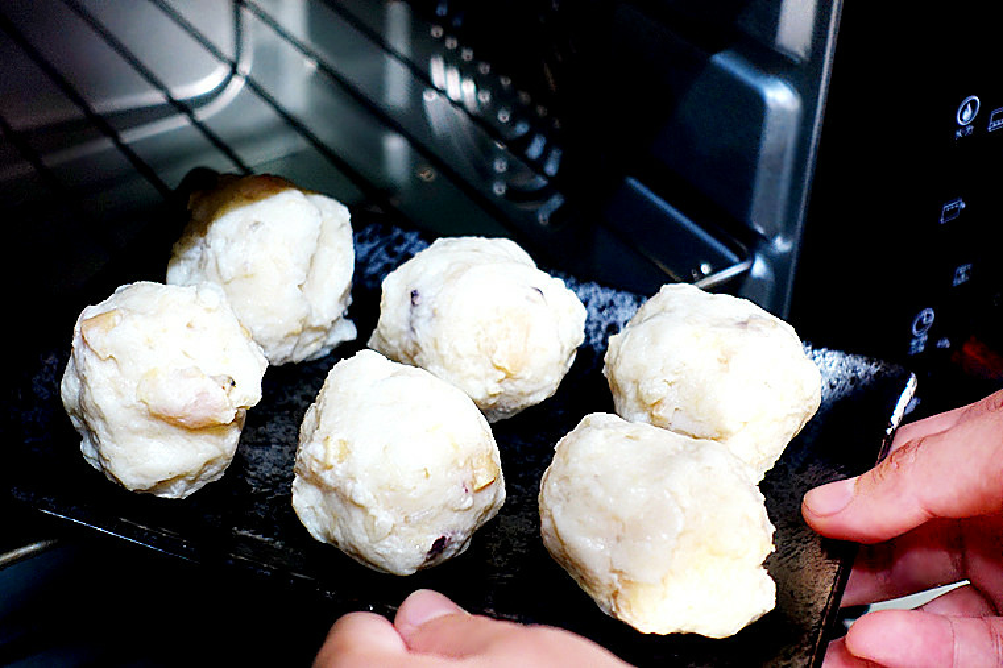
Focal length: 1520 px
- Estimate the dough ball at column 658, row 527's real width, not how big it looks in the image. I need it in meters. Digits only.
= 0.063
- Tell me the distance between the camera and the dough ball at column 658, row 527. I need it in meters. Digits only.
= 0.354
